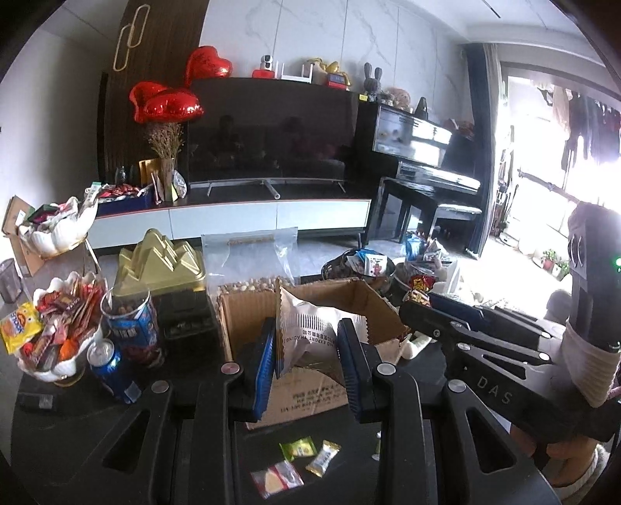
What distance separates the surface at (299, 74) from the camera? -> Somewhere near 127.9 centimeters.
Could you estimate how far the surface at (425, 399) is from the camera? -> About 6.2 centimeters from the camera.
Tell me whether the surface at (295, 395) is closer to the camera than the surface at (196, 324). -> yes
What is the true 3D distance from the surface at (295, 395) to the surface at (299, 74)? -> Just about 179.6 centimeters.
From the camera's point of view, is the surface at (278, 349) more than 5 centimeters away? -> yes
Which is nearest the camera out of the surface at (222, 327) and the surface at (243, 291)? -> It looks like the surface at (222, 327) is nearer.
